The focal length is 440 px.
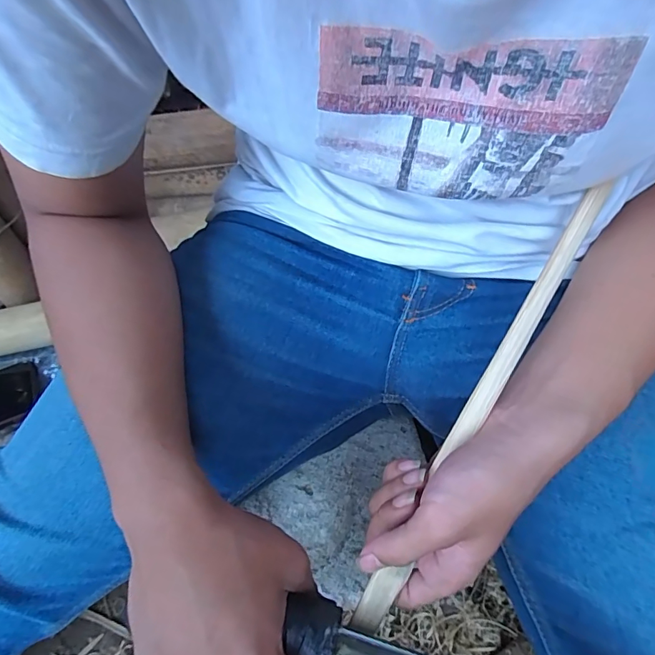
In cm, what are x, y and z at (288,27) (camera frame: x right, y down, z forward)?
(-1.7, -12.9, 19.9)

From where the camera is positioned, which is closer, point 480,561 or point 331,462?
point 480,561

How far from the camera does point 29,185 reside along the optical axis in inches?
11.11

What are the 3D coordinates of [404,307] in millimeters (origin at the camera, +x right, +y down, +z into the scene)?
(54, -13, 310)

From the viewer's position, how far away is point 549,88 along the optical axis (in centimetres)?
20.1

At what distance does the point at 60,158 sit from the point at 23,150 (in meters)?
0.020

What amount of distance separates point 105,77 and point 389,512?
27.6 cm

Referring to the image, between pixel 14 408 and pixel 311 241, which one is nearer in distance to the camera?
pixel 311 241

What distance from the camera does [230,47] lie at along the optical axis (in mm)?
221

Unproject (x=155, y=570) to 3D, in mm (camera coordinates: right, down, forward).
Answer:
(-88, 126, 214)

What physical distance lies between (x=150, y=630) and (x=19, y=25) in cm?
29.0

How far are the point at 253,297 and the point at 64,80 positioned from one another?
0.520 feet

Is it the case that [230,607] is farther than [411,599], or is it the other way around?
[411,599]

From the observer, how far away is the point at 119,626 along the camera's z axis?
0.401 meters

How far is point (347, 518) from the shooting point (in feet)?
1.165

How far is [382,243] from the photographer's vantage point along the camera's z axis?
11.85 inches

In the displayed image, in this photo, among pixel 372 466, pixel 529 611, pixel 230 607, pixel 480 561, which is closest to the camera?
pixel 230 607

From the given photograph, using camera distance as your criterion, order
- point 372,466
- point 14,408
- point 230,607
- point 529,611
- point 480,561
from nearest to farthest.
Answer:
point 230,607
point 480,561
point 529,611
point 372,466
point 14,408

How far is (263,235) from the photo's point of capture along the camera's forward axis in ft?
1.109

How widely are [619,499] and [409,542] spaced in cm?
16.1

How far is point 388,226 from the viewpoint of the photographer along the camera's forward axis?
0.931 ft

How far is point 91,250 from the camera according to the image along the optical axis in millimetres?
284

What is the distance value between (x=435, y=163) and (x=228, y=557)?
23.4 cm
